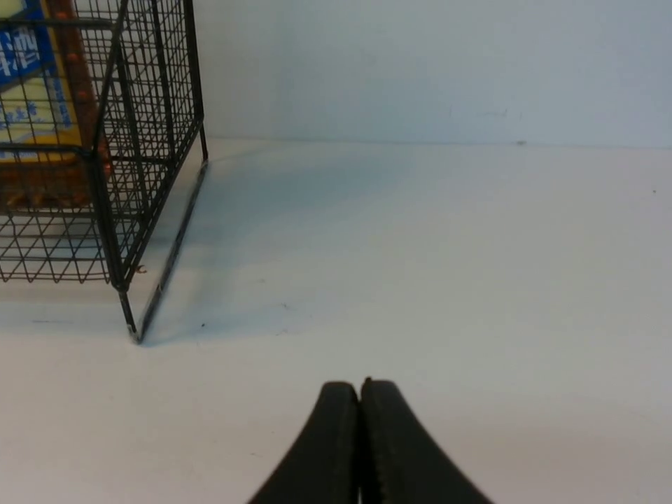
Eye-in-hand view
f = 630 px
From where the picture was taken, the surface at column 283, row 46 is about 55.2 cm away.
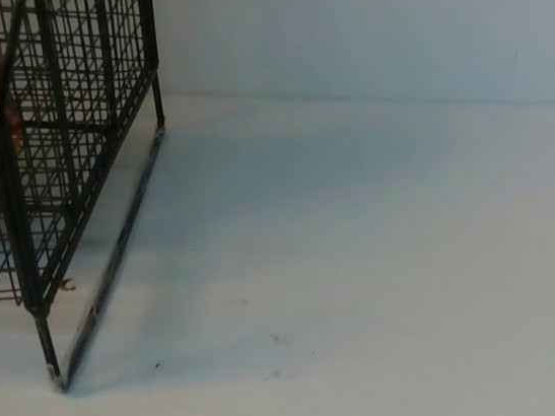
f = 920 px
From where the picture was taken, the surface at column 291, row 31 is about 58.6 cm away.
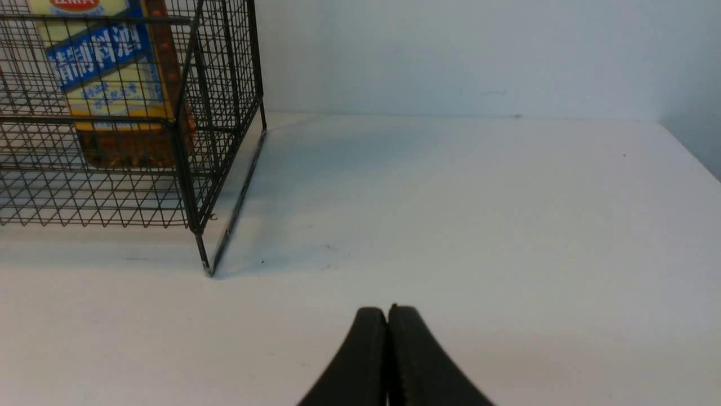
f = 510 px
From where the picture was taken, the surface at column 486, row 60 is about 56.0 cm away.
